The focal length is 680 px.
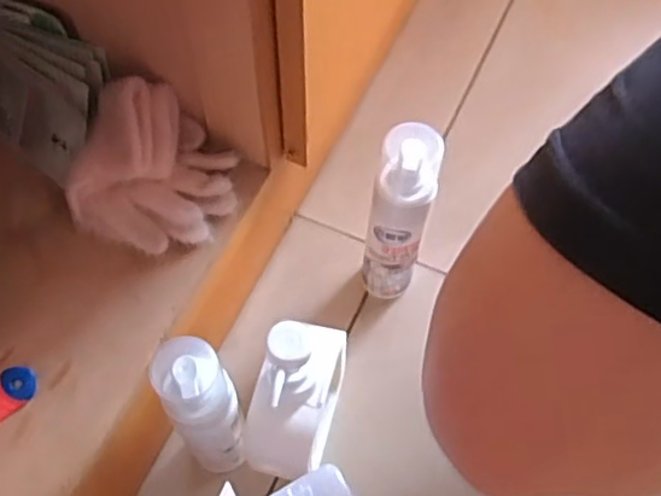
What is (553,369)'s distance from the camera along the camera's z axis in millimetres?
351

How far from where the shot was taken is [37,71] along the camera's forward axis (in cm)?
52.8

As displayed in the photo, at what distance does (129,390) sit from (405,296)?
0.273 metres

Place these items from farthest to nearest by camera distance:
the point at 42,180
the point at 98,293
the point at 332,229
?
the point at 332,229 > the point at 42,180 > the point at 98,293

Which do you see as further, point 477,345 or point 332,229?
point 332,229

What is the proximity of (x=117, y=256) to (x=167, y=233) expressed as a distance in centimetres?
4.2

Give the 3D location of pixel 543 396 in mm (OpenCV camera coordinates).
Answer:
(110, 78, 352)

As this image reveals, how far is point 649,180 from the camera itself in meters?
0.342

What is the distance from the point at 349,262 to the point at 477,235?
23.5 centimetres

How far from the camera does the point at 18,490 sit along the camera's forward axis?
42.2cm

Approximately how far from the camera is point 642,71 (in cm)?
38.9

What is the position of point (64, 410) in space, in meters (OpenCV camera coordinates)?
(-0.183, 0.112, 0.453)

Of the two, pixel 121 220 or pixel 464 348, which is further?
pixel 121 220

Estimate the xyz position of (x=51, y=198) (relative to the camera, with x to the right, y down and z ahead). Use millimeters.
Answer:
(-222, -37, 544)

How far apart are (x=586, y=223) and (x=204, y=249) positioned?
278mm

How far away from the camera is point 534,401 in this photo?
35.2 cm

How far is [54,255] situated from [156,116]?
0.130 meters

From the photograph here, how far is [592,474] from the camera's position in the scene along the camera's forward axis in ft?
1.162

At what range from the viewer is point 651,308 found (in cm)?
32.7

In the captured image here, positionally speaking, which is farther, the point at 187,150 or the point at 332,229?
the point at 332,229

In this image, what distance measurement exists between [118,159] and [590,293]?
34.2 centimetres

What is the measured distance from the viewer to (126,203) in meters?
0.514

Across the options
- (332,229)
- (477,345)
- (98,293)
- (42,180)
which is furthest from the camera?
(332,229)
